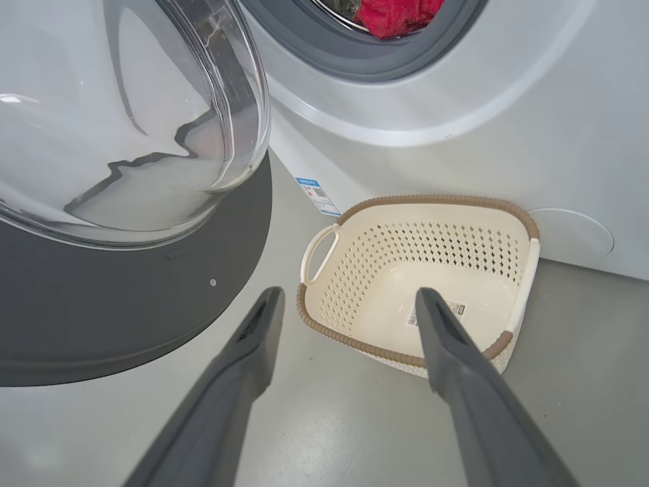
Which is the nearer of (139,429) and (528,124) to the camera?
(528,124)

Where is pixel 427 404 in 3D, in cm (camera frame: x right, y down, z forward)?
(13.7, 21.3, 43.0)

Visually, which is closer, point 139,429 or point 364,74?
point 364,74

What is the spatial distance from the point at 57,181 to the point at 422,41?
12.72 inches

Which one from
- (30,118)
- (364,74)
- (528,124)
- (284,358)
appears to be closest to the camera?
(30,118)

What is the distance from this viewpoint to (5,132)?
19.6 cm

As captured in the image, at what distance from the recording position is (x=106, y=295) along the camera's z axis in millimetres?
244

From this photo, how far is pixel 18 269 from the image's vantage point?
20.2cm

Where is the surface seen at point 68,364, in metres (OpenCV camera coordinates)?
(-0.165, 0.078, 0.217)

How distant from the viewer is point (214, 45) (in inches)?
11.22

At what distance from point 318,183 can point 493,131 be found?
14.45 inches

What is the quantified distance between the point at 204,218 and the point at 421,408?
360mm

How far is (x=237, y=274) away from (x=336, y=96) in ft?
0.886

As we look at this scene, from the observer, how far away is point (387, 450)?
0.421m

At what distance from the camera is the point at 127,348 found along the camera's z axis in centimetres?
25.1

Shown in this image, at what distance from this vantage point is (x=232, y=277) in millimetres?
343

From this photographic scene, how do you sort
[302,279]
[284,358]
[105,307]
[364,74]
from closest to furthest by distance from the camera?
[105,307]
[364,74]
[302,279]
[284,358]

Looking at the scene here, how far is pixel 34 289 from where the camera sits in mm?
208

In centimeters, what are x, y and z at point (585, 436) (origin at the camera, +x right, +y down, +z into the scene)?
(27.7, 20.6, 33.2)

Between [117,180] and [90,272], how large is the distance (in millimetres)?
67

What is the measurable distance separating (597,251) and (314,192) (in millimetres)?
480

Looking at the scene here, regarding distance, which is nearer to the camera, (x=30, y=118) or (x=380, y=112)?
(x=30, y=118)

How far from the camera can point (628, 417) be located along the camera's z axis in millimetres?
322
